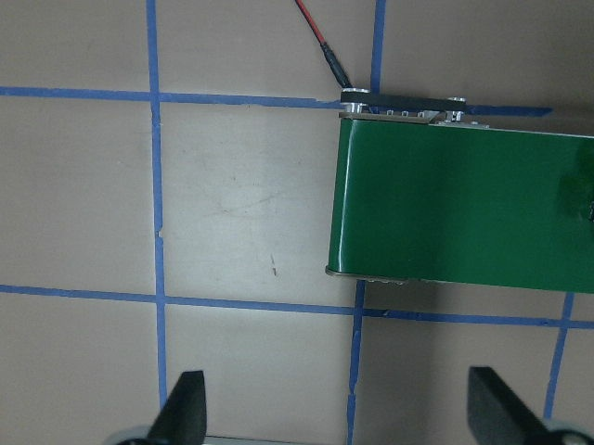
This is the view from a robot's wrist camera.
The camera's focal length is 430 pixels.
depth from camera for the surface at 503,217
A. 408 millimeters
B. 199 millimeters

A. 408 millimeters

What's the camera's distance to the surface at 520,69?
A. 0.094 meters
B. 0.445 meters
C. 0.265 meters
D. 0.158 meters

B. 0.445 meters

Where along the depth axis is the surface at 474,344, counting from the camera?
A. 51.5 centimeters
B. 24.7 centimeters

A. 51.5 centimeters

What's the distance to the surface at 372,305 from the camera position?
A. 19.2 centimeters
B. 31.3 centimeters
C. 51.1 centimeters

C. 51.1 centimeters

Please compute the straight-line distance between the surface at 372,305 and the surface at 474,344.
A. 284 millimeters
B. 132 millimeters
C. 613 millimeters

B. 132 millimeters

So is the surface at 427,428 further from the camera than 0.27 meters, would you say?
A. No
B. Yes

B. Yes

